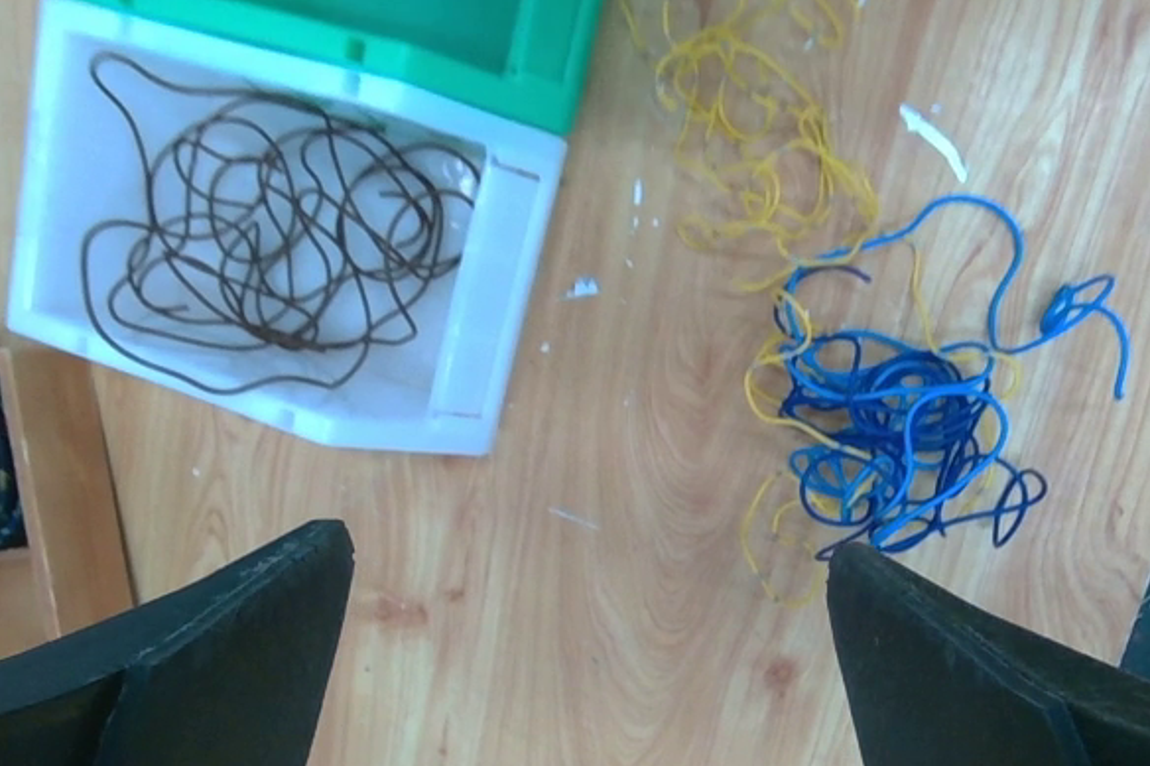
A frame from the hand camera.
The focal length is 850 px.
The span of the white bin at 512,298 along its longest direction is 7.3 inches.
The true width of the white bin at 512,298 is 4.7 inches.
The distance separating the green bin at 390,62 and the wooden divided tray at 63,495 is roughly 10.0 inches.
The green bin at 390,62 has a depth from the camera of 10.2 inches.
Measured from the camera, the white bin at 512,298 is 12.2 inches away.
